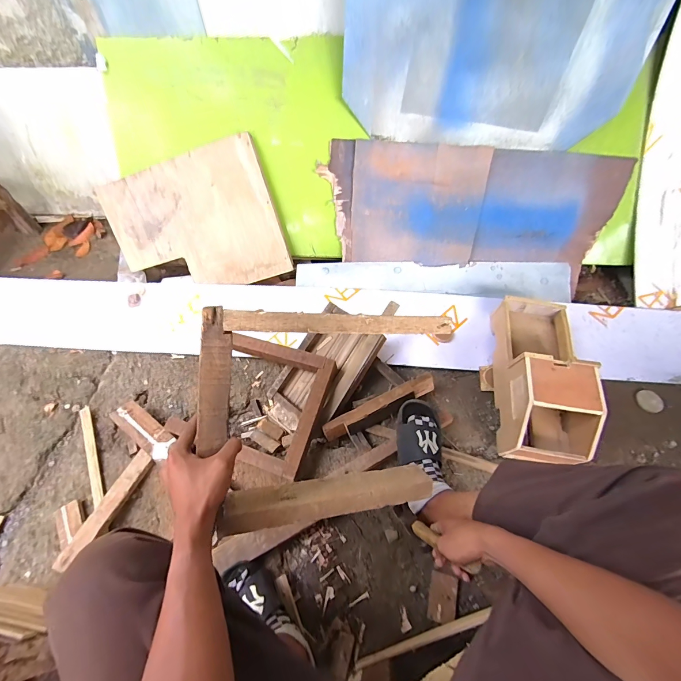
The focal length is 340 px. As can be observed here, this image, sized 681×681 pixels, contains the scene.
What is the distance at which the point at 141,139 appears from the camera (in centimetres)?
102.6

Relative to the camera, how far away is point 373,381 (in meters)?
0.940

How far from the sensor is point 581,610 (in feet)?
1.111

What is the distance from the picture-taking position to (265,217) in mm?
1016

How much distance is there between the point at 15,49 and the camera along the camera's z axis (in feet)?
3.385

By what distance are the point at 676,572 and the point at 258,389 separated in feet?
2.830

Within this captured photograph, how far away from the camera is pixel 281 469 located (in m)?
0.774

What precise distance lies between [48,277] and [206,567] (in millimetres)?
1272

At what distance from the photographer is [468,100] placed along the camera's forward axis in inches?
34.59

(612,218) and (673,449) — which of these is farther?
(612,218)

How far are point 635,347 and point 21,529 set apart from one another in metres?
1.668

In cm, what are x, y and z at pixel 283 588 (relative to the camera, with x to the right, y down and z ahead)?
(-12.1, 52.2, 71.0)

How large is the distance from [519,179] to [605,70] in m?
0.278

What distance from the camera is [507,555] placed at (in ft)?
1.391

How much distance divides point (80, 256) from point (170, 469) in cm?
120.9

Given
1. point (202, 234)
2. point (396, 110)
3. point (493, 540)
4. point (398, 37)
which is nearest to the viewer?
point (493, 540)

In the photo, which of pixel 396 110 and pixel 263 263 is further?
pixel 263 263

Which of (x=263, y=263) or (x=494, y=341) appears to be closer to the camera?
(x=494, y=341)

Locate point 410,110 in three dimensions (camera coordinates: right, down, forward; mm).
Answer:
(187, -616, 904)

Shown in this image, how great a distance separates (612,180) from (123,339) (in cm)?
150.5

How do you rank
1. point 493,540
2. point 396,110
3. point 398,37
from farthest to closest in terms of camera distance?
1. point 396,110
2. point 398,37
3. point 493,540

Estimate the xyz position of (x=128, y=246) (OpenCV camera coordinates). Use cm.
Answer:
(-67.3, -29.7, 107.2)

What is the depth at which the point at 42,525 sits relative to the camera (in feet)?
2.614
